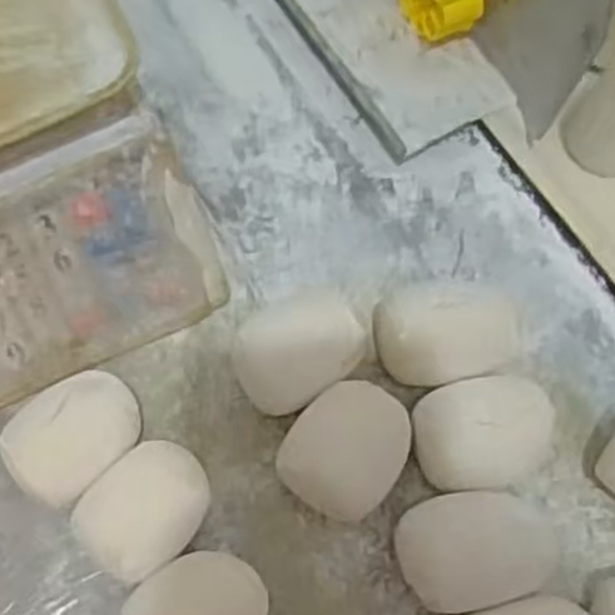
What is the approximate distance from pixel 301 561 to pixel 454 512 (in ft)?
0.250

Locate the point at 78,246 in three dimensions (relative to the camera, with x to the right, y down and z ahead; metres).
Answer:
(-0.108, -0.029, 0.400)

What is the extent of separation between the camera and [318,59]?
0.513 m

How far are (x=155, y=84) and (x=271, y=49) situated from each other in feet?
0.232

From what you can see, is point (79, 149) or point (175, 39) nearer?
point (79, 149)

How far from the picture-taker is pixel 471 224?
484 mm

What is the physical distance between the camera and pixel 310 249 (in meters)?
0.470

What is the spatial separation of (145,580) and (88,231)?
162 mm

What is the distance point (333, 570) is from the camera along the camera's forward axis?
0.400 metres

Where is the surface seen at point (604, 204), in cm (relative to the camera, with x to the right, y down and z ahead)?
(15.3, -5.2, 48.3)

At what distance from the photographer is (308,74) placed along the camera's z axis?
515mm

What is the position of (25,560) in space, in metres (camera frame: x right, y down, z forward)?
(-0.135, 0.121, 0.392)

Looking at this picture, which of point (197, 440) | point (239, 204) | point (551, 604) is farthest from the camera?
point (239, 204)

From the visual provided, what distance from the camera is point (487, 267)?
18.90 inches

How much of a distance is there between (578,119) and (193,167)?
204 millimetres

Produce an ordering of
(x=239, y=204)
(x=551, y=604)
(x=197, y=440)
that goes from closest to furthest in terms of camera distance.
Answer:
(x=551, y=604)
(x=197, y=440)
(x=239, y=204)

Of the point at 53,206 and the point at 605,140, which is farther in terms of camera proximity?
the point at 605,140

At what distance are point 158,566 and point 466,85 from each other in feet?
1.030

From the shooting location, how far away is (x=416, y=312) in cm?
41.5

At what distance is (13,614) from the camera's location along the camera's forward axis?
0.382m

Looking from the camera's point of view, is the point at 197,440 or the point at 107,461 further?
the point at 197,440

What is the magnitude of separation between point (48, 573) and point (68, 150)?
200 millimetres

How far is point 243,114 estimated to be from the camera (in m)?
0.499
